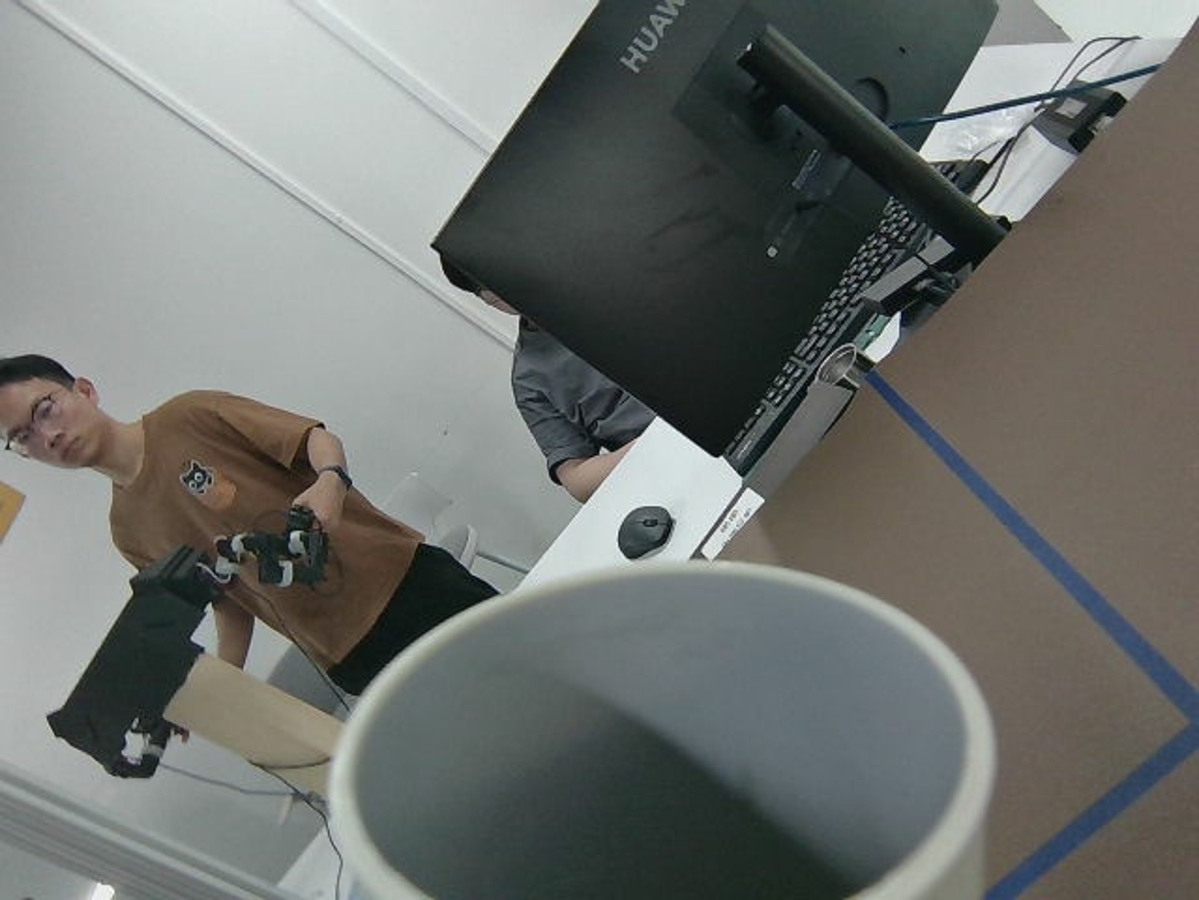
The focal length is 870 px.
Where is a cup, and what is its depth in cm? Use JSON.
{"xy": [660, 730], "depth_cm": 15.9}
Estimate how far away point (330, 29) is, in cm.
228.6
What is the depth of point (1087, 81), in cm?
89.4
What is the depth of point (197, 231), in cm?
245.0
